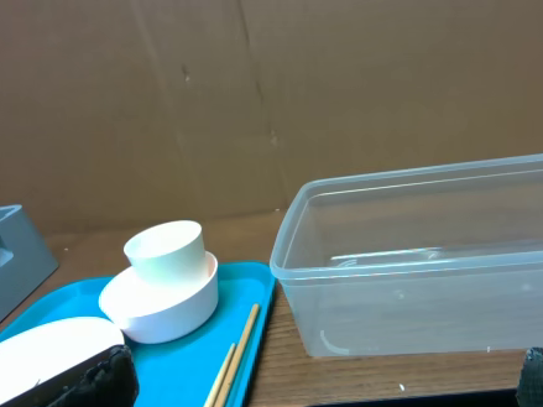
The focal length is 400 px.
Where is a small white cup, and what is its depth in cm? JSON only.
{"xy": [168, 272], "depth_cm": 38.1}
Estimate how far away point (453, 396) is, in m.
0.226
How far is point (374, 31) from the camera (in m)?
0.514
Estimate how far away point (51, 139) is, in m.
0.630
